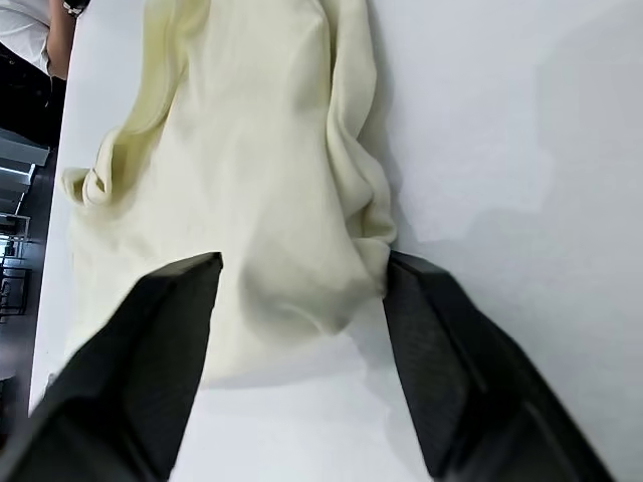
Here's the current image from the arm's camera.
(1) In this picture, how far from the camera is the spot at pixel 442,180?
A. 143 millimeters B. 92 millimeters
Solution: B
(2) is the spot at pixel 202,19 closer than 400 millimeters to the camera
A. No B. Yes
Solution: B
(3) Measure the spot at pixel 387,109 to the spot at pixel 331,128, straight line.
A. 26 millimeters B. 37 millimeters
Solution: A
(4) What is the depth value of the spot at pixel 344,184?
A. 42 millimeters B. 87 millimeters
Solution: B
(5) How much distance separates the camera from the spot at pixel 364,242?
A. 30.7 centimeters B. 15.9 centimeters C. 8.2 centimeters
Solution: C
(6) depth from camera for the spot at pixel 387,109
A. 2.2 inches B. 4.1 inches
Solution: B
